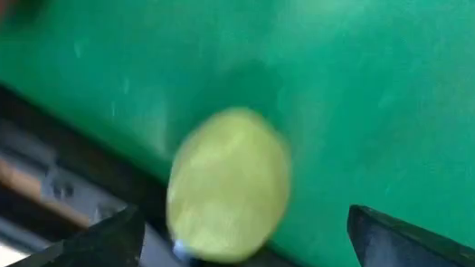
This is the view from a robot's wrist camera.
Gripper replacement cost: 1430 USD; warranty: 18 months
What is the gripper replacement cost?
1430 USD
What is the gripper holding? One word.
Nothing
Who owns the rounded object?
I can't tell who owns it from a photo.
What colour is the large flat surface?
Green
